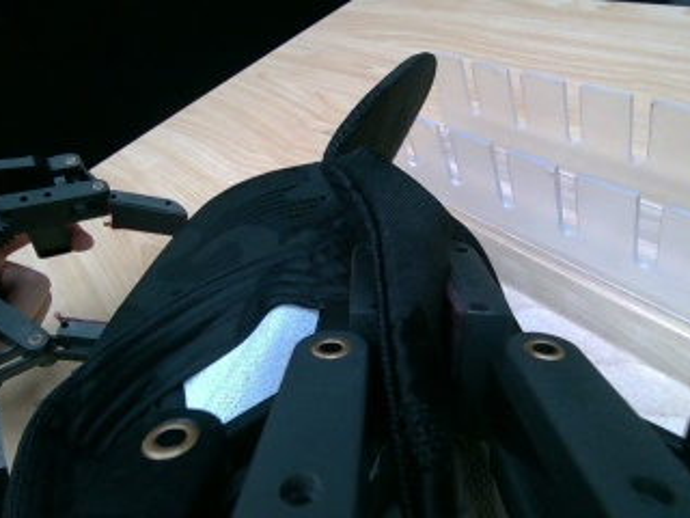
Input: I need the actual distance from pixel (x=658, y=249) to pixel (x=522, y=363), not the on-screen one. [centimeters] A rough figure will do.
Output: 17 cm
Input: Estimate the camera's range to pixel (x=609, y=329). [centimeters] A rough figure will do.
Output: 22 cm
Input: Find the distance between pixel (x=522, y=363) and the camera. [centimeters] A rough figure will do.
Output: 7 cm
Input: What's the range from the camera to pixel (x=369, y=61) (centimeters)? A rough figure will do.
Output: 50 cm
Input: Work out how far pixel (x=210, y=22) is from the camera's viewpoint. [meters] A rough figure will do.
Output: 0.82 m
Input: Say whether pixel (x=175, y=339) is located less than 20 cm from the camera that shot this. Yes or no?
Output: yes
